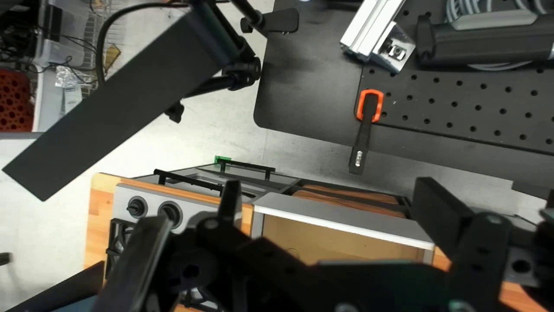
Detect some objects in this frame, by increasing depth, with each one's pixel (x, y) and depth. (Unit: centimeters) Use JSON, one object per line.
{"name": "black flat panel", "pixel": [192, 50], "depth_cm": 17.3}
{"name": "black perforated metal plate", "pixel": [513, 108], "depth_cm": 37.3}
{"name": "black flat panel", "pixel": [496, 124], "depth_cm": 38.0}
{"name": "orange and black clamp", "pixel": [368, 109], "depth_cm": 41.4}
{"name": "toy kitchen stove", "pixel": [192, 191], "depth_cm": 68.3}
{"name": "open drawer", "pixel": [313, 232], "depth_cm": 69.7}
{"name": "black flat panel", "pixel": [88, 283], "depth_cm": 70.5}
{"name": "clear plastic bin", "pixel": [75, 13], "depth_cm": 121.4}

